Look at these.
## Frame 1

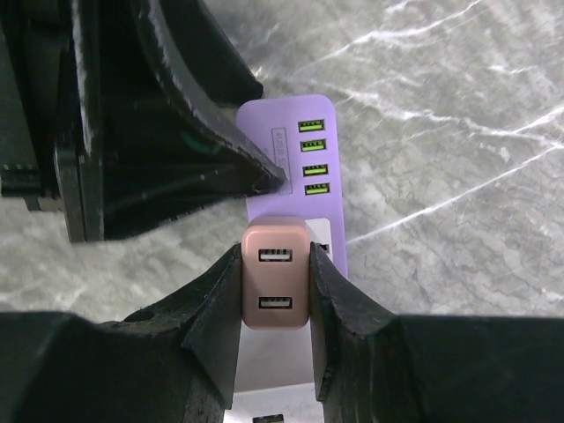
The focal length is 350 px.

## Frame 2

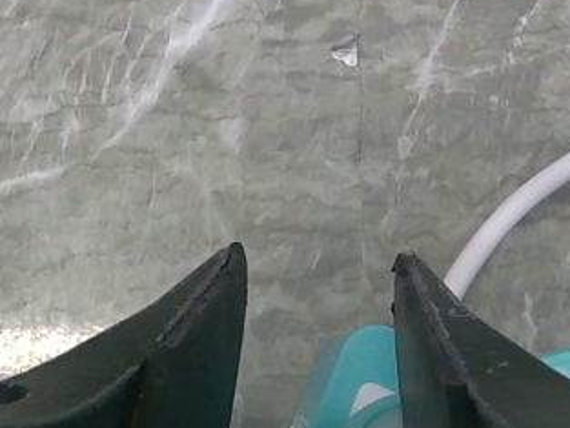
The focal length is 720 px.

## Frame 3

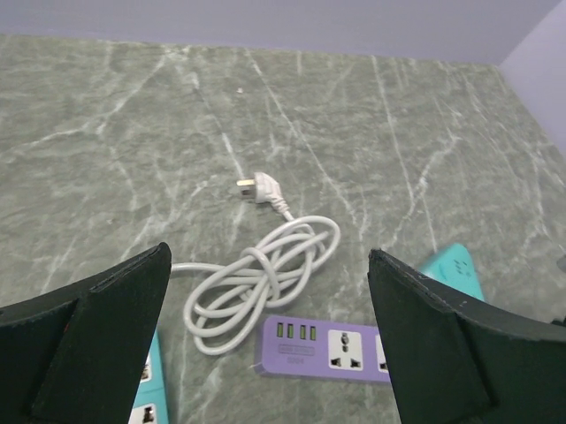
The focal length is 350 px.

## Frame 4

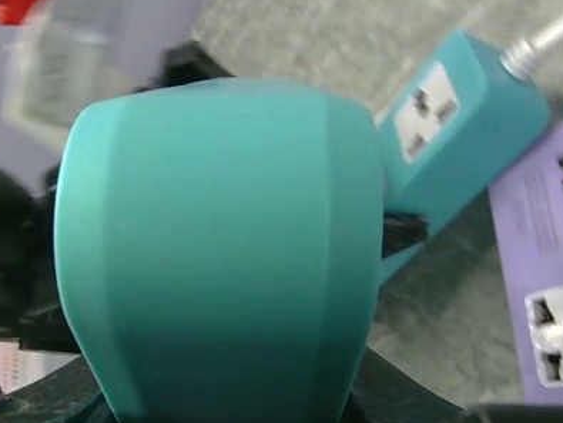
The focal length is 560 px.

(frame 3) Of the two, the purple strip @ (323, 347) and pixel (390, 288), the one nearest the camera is pixel (390, 288).
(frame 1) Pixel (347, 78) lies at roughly 194mm from the camera.
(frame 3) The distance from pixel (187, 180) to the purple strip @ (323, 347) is 227mm.
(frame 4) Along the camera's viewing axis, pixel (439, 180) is 233mm out.
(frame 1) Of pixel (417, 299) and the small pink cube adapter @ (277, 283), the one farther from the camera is pixel (417, 299).
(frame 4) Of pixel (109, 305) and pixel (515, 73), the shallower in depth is pixel (109, 305).
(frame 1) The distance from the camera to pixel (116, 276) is 209mm.
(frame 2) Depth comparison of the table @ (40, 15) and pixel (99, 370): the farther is the table @ (40, 15).
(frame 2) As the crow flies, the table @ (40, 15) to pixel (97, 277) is 82mm.
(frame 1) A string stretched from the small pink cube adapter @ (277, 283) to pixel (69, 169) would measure 63mm.
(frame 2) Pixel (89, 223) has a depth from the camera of 203mm.
